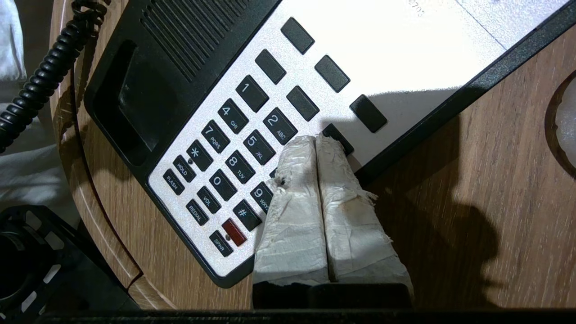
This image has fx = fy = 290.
**I need the actual distance from the grey keys at (240, 168) to the surface at (103, 293), not the on-screen one. Roughly is fine. Tell me briefly.**
It comes to 36 cm.

**Guess how far the grey keys at (240, 168) is from the lens. Roughly is fine. Tell me briefly.**
That's 14 cm.

**What's the camera's distance to the surface at (560, 105)? Roughly is fine. Tell me briefly.**
Its depth is about 12 cm.

**Check: the surface at (333, 265) nearer than 9 cm to camera? Yes or no?**
yes

**Tell me which of the surface at (205, 29) and the surface at (103, 293) sits nearer to the lens. Tell me briefly.**
The surface at (205, 29) sits closer.

